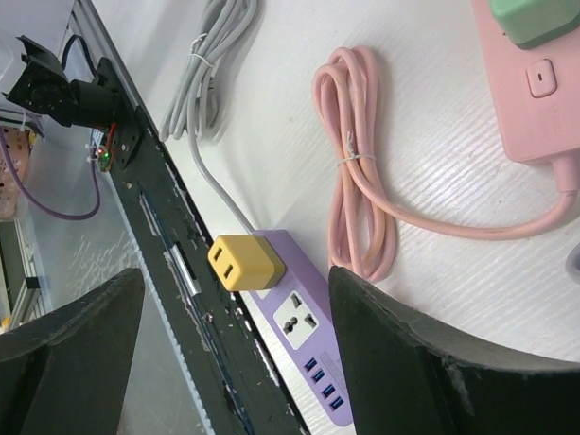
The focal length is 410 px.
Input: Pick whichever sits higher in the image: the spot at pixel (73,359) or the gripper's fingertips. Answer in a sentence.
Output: In the image, the gripper's fingertips appear higher than the spot at pixel (73,359).
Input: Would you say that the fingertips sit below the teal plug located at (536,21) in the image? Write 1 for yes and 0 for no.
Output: 1.
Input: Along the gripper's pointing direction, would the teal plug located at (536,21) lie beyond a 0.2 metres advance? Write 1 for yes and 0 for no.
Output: 0
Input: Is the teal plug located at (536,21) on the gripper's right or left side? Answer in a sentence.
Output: In the photo, the teal plug located at (536,21) is found to the right of the gripper.
